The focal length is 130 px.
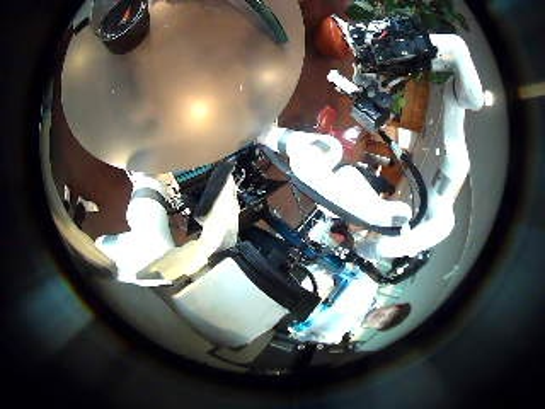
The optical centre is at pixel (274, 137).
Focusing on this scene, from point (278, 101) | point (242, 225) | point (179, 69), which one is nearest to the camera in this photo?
point (179, 69)

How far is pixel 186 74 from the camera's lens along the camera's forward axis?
0.25 meters

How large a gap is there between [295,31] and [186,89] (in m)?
0.49

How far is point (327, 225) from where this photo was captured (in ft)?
8.41

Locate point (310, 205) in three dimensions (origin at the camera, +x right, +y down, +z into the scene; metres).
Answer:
(0.913, 1.693, 2.953)

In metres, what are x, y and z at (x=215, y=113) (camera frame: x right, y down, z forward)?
(-0.161, -0.068, 0.330)

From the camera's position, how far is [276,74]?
1.441 ft

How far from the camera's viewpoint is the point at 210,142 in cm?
33.6

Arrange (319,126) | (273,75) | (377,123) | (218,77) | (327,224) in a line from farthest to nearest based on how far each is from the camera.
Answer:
(327,224) → (319,126) → (273,75) → (218,77) → (377,123)

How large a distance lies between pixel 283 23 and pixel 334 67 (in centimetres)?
240.6

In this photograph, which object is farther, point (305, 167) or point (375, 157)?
point (375, 157)

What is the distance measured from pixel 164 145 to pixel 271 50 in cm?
44.3

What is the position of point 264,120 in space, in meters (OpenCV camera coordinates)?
(-0.034, -0.063, 0.450)

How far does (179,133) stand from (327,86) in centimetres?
248.9

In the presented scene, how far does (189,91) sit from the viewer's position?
0.890 feet

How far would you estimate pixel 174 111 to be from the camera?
0.842ft

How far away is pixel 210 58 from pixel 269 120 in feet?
0.91

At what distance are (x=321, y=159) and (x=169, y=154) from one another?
371 millimetres

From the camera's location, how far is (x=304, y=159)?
0.960 feet

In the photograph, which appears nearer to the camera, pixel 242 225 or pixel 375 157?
pixel 242 225

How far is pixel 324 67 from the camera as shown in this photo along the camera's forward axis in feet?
6.57

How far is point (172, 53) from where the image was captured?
0.705 ft

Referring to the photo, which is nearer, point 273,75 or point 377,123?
point 377,123
